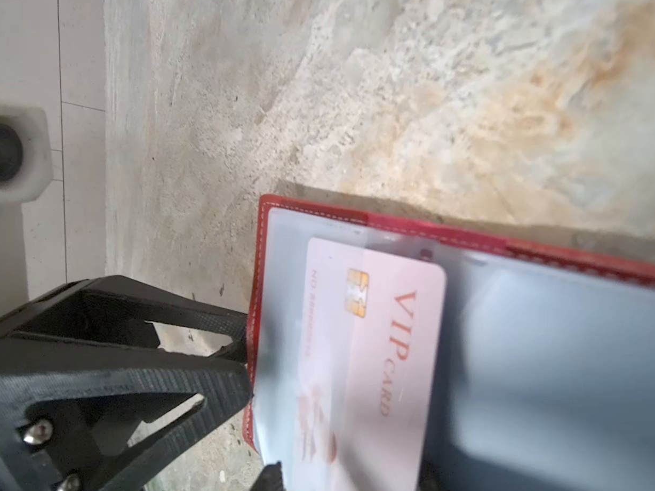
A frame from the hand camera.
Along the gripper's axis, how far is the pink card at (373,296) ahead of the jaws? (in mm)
22 millimetres
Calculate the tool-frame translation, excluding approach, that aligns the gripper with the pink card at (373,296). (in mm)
right: 8 millimetres, up: 41 millimetres
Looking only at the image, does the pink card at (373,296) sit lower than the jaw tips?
no
